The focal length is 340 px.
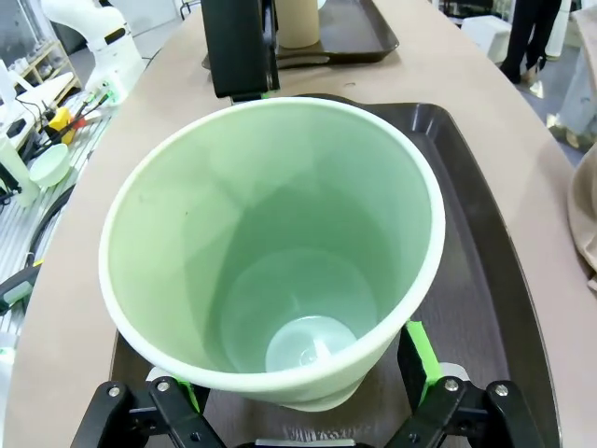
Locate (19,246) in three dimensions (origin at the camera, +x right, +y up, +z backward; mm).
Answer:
(-586, -32, -524)

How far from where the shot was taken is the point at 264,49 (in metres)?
0.151

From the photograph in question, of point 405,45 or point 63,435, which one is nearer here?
point 63,435

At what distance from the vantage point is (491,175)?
0.287m

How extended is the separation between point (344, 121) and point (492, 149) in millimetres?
270

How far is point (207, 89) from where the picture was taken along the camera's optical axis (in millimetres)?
444

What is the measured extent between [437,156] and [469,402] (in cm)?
26.2

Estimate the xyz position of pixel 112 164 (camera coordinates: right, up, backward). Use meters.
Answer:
(-0.239, 0.084, -0.375)

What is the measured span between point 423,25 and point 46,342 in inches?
28.29

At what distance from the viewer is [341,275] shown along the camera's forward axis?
16.6 centimetres

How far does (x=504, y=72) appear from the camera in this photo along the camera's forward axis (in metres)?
1.881

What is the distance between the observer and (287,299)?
0.183m

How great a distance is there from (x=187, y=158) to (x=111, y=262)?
0.048 meters

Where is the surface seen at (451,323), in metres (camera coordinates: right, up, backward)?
(0.102, -0.063, -0.210)

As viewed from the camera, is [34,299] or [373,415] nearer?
[373,415]

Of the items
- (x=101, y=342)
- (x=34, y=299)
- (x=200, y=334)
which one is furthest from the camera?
(x=34, y=299)

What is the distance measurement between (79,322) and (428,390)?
28.9cm

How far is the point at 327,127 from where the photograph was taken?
117 mm

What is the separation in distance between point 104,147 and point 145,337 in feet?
1.398

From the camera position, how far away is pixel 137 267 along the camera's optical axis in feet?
0.326

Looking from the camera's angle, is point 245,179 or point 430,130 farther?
point 430,130

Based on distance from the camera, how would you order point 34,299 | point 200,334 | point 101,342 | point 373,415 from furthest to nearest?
1. point 34,299
2. point 101,342
3. point 373,415
4. point 200,334

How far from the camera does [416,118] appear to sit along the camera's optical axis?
32.2 cm
